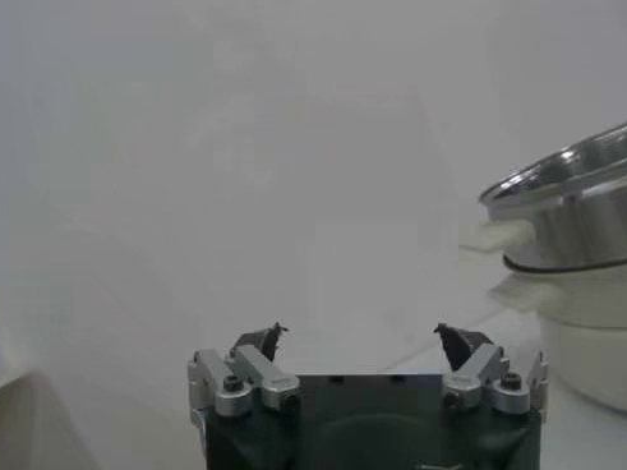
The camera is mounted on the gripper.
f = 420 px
Input: Depth estimate for point [125, 399], please. Reply in plain English.
Output: About 656 millimetres.
Input: What distance is point [604, 406] from the camera at? Reply in plain English.
Output: Depth: 368 millimetres.
Input: Farther one, point [616, 336] or point [41, 392]? Reply in plain English.
Output: Point [41, 392].
Input: Can you estimate how far point [616, 336] is from point [466, 184]? Reply in plain English.
Output: Estimated: 381 millimetres.
Input: From the camera's point of view, is point [466, 184] more than 290 millimetres away? Yes or no?
Output: Yes.
Input: Estimate the distance that separates point [125, 399] and point [604, 406]. Reply in plain English.
Output: Around 633 millimetres, point to point.
